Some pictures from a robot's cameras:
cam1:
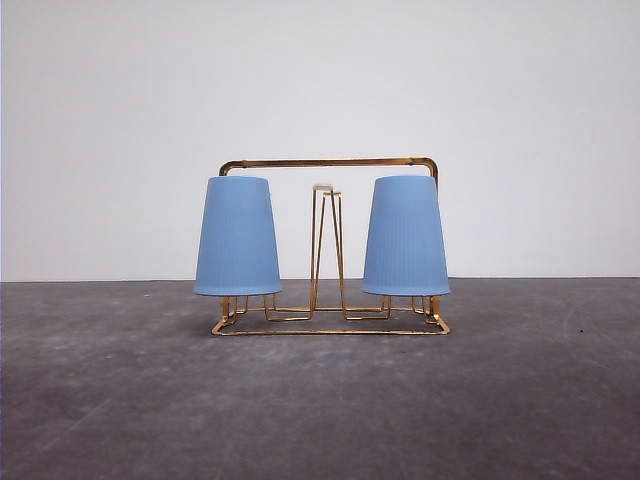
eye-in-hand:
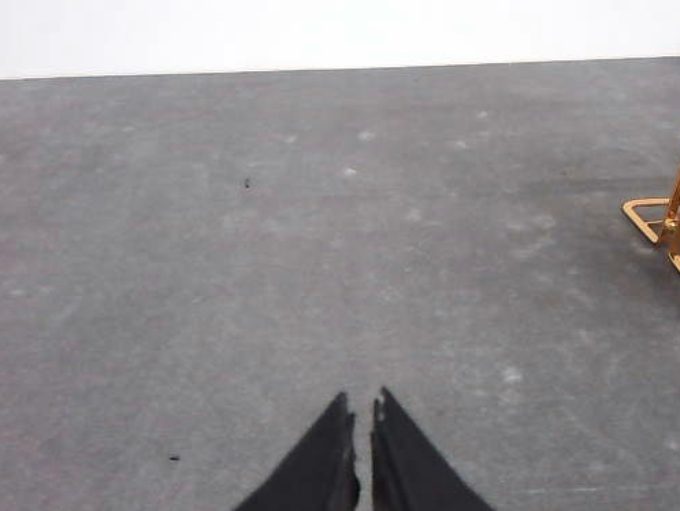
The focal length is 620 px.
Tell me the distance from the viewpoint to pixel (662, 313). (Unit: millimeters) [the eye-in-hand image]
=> 320
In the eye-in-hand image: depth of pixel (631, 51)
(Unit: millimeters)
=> 698
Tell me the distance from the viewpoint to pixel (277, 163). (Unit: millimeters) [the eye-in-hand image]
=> 497
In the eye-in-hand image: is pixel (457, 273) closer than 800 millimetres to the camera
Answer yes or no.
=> yes
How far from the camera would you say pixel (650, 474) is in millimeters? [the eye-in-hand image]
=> 238
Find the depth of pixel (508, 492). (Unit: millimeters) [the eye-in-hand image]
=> 235
